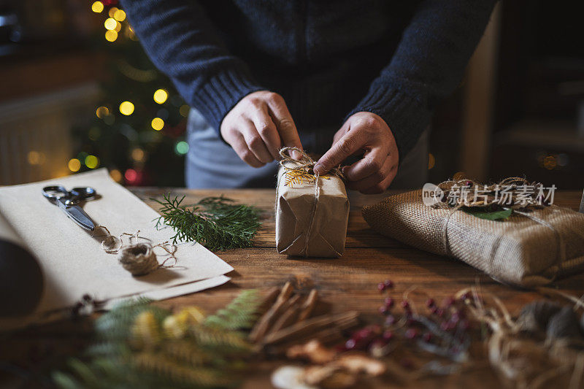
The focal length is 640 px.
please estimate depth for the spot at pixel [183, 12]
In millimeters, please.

1050 mm from the camera.

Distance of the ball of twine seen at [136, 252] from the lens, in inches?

Approximately 31.3 in.

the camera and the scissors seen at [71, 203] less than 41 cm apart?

no

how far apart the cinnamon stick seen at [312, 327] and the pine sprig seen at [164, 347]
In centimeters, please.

Roughly 15.8 cm.

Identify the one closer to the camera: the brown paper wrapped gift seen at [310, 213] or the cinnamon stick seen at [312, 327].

The cinnamon stick is the nearer one.

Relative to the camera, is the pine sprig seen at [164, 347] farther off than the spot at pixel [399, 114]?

no

